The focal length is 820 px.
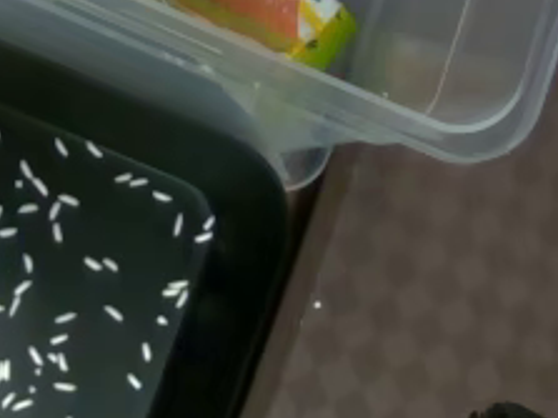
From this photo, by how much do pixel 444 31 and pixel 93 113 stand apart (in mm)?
105

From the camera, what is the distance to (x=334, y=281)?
0.294 metres

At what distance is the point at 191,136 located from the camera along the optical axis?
24.8cm

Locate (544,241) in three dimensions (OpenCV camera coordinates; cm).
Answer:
(9.6, 1.1, 32.9)

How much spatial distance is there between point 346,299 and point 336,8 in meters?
0.100

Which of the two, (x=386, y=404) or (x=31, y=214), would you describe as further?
(x=386, y=404)

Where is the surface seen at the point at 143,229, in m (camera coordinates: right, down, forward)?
(-0.045, 0.007, 0.268)

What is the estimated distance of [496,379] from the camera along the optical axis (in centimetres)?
31.9

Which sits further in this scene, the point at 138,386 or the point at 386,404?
the point at 386,404

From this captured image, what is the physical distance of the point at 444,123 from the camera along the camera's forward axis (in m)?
0.192

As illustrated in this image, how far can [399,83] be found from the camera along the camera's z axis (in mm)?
247

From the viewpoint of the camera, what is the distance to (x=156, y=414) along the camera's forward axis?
0.267 m

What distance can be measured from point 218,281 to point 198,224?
20mm

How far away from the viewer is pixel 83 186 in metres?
0.261

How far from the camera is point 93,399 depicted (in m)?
0.259

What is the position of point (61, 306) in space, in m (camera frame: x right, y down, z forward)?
(-0.070, 0.032, 0.256)

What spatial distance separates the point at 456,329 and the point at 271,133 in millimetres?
116

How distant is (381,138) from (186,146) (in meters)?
0.077

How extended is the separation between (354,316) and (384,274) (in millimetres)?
19

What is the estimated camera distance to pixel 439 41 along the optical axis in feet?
0.778
